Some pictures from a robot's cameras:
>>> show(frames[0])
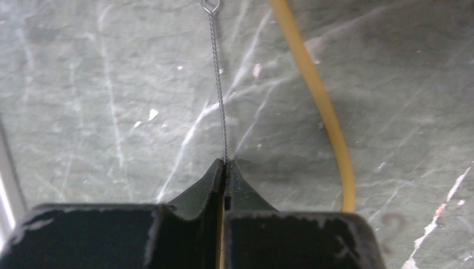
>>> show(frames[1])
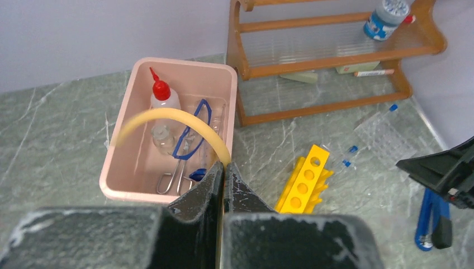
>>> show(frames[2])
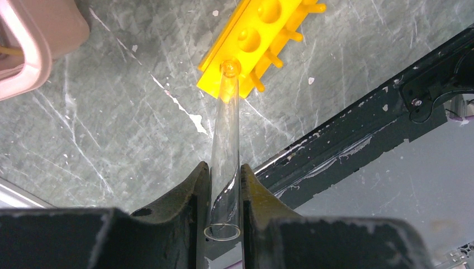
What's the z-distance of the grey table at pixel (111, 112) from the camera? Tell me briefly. Looks like 34.5 cm.
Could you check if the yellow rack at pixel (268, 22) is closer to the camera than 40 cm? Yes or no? yes
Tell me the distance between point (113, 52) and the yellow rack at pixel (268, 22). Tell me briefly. Around 20.6 cm, point to point.
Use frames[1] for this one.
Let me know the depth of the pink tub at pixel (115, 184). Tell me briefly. 41.8 cm.
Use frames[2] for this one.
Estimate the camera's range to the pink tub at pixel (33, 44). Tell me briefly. About 16.8 cm.
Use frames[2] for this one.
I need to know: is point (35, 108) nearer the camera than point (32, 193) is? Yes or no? yes
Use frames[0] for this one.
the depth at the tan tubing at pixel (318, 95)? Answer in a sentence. I'd estimate 13.4 cm.
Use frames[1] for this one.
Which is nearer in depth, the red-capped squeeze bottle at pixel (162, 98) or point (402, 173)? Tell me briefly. Should be the red-capped squeeze bottle at pixel (162, 98).
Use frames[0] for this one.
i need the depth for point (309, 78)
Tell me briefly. Around 13.1 cm.
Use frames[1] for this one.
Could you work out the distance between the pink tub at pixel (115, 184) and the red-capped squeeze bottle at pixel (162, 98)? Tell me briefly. ~18.8 cm
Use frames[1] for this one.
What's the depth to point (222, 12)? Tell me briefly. Roughly 57.9 cm.
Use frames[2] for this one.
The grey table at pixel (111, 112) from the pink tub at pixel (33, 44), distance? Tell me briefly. Straight line: 18.3 cm.
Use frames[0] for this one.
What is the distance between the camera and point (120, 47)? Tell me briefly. 13.4 cm.
